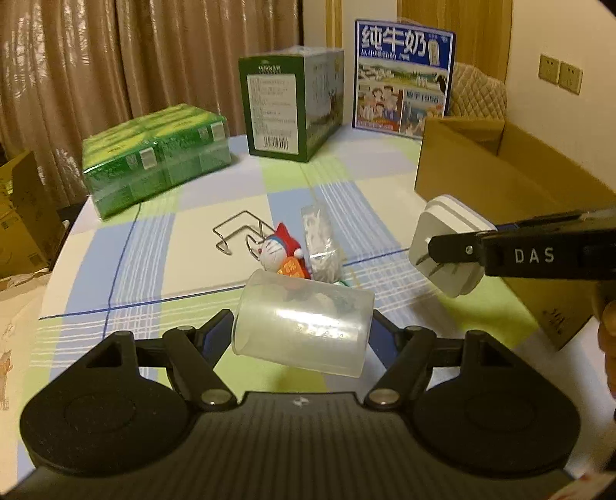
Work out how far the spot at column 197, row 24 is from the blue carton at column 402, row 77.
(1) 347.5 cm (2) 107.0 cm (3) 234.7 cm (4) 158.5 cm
(2)
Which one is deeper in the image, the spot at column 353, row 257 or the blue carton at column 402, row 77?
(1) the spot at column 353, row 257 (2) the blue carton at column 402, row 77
(2)
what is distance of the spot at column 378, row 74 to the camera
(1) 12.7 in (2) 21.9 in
(2)
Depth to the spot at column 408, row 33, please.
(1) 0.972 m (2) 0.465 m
(2)
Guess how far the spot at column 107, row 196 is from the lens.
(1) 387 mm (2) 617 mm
(1)
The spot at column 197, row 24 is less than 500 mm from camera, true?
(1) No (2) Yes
(1)
